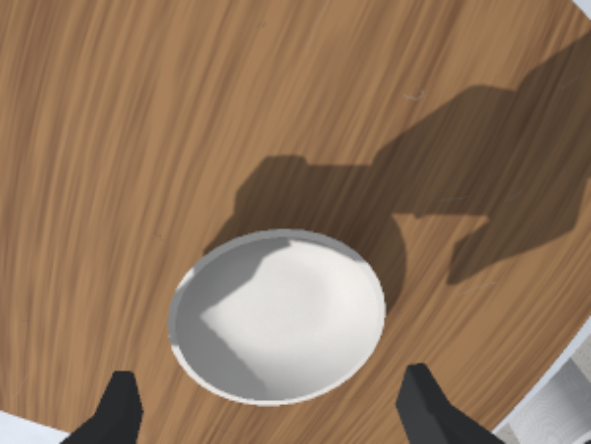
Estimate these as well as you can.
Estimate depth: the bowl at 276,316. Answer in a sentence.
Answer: The bowl at 276,316 appears at a camera distance of 17.5 cm.
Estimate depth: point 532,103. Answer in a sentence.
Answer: Point 532,103 appears at a camera distance of 15.6 cm.
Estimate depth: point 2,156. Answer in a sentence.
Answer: Point 2,156 appears at a camera distance of 13.2 cm.
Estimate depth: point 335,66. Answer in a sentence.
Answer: Point 335,66 appears at a camera distance of 14.1 cm.
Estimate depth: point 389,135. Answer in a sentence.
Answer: Point 389,135 appears at a camera distance of 15.4 cm.
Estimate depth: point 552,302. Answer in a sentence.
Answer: Point 552,302 appears at a camera distance of 20.3 cm.
